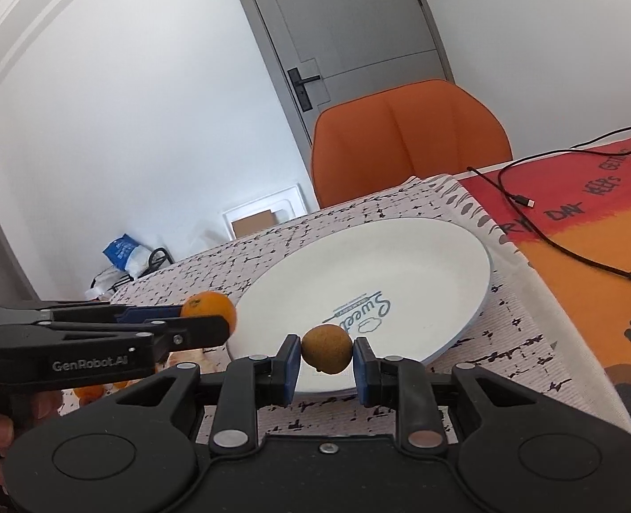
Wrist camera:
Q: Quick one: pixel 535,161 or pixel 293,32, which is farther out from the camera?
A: Pixel 293,32
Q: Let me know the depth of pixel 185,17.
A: 1.344 metres
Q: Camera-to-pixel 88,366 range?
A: 0.103 metres
